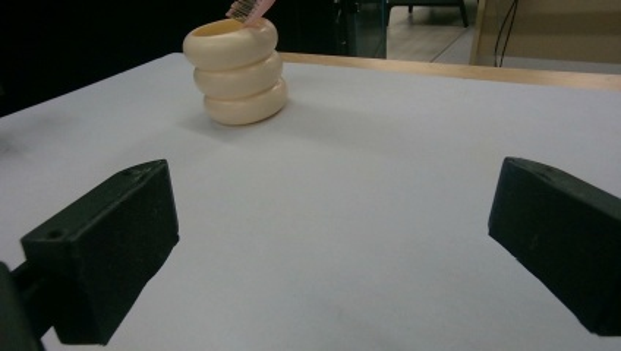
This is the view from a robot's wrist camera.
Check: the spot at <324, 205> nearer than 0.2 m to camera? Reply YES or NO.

NO

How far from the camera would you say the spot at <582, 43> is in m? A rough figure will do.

1.14 m

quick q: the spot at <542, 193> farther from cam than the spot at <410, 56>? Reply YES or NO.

NO

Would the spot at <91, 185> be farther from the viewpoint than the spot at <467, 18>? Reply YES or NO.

NO

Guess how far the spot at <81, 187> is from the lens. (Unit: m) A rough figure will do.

0.31 m

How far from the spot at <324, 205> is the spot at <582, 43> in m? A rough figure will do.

1.41 m

